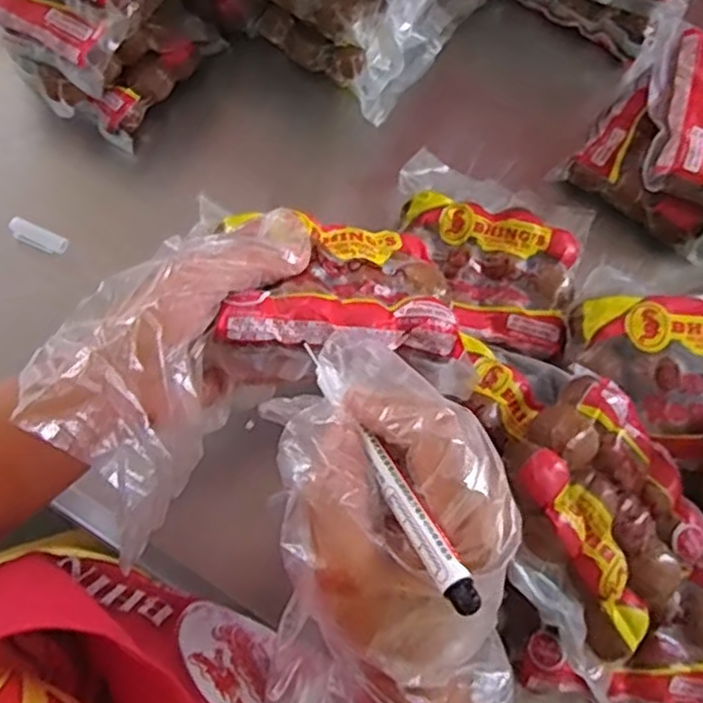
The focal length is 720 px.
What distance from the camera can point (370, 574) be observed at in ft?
0.86

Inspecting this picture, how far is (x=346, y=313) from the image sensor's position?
332mm

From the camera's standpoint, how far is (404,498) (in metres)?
0.27

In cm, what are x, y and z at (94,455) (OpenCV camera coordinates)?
(-9.4, 3.6, 25.9)

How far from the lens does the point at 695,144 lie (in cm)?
48.8

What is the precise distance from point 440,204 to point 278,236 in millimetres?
187

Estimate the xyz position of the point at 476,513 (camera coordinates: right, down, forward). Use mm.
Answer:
(42, 54, 261)

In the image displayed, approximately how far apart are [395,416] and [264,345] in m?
0.08

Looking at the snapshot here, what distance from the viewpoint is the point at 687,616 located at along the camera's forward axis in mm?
446

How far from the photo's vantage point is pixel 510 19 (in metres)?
0.62

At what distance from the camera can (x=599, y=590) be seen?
39.6 cm

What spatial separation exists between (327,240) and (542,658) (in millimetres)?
260

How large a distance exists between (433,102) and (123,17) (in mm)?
243

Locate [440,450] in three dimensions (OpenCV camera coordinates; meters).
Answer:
(0.030, 0.033, 0.260)

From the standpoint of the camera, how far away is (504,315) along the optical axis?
48.5 centimetres

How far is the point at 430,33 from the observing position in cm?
56.1

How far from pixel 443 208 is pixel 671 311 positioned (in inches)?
6.13

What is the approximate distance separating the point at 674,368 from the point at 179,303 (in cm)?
29.9
